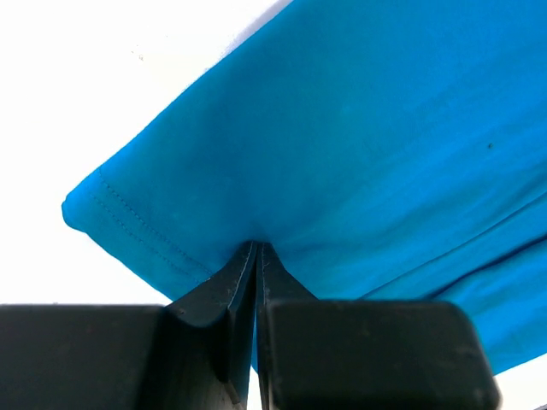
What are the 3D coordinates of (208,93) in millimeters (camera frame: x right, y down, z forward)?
(-21, -40, 115)

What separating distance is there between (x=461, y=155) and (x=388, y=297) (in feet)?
0.262

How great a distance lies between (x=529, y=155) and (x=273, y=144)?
0.351 feet

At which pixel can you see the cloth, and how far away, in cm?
(359,154), 13.2 cm

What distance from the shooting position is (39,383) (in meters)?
0.030

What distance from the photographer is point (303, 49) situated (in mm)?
114

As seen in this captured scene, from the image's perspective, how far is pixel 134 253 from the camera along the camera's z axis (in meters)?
0.141

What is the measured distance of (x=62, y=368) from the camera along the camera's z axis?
0.099ft

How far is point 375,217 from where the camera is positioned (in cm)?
14.5

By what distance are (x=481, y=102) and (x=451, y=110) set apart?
0.012 meters

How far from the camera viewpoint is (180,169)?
12.8cm

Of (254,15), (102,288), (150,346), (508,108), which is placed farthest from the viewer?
(102,288)

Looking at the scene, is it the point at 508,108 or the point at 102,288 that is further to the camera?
the point at 102,288

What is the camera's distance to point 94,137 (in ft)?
0.397

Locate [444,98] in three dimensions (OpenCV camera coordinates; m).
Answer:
(0.066, -0.042, 0.126)

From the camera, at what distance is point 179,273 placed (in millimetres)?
149

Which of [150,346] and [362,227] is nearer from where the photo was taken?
[150,346]

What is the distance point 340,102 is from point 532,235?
0.119m
